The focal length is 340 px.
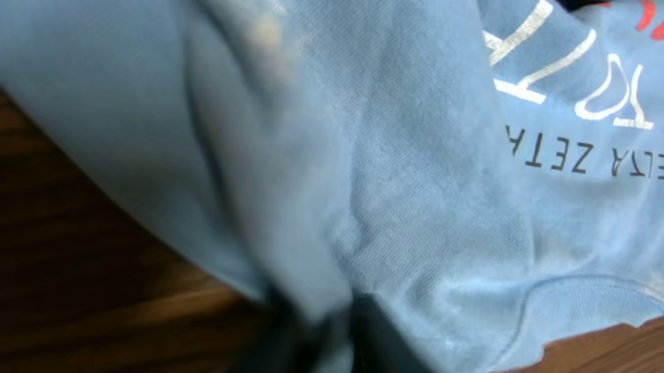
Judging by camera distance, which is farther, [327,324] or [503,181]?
[503,181]

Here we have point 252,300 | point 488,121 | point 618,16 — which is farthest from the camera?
point 618,16

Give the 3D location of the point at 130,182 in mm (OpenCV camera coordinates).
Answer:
(-48, -1, 79)

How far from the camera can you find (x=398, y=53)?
0.098 meters

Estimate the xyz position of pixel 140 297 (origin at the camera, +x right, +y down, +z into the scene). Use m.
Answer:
(-0.047, 0.027, 0.082)

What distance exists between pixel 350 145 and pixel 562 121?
103 millimetres

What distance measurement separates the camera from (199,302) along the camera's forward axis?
88 millimetres

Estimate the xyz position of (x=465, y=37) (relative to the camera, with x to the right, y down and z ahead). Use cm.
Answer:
(4.1, -4.6, 10.4)

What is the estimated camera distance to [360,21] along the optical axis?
0.094m

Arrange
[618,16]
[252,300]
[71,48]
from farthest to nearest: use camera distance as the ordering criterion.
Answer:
[618,16], [252,300], [71,48]

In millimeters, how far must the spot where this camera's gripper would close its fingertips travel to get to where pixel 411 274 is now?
31

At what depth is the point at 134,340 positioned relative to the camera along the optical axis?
8.2 centimetres

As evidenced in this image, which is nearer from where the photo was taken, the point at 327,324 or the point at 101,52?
the point at 101,52

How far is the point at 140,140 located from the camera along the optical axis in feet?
0.256

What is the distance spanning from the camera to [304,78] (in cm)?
9.1

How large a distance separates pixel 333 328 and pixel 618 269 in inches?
6.11

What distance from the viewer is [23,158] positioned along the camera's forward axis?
0.233 ft

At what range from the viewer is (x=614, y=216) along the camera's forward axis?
157mm

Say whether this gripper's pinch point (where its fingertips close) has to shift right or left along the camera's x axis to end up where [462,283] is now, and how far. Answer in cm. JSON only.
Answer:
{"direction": "right", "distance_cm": 4.7}

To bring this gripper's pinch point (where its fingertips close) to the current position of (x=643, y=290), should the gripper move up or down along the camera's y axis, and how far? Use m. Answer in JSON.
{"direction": "down", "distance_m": 0.019}

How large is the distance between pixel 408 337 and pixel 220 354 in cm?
6.1

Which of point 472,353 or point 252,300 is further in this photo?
point 472,353

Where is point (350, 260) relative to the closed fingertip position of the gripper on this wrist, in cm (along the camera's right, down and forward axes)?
(0.6, -1.2, 0.6)

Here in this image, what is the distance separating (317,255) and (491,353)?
0.283 ft

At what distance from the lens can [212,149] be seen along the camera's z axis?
0.084 meters

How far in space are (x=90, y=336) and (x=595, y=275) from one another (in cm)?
19.6

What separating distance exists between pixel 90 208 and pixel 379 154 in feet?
0.249
